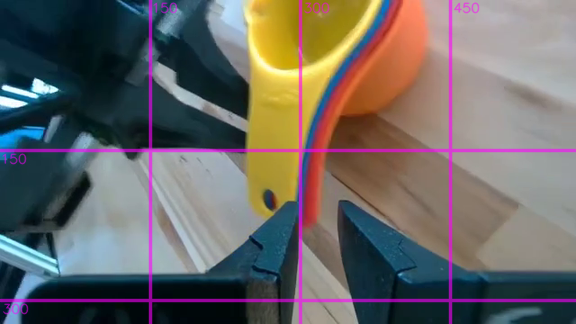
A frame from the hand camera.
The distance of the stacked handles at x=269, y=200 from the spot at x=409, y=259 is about 8 centimetres.
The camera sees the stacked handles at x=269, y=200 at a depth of 14 centimetres.
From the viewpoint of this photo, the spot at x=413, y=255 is 7 centimetres away.
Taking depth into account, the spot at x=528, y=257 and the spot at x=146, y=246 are 30 centimetres apart.
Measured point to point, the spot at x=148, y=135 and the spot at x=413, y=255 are 13 centimetres apart.
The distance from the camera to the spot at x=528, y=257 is 12 centimetres.
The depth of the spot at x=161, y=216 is 28 centimetres.
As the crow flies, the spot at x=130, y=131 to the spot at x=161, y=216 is 17 centimetres.
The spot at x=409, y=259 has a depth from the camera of 6 centimetres.
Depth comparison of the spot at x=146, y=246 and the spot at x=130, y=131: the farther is the spot at x=146, y=246.
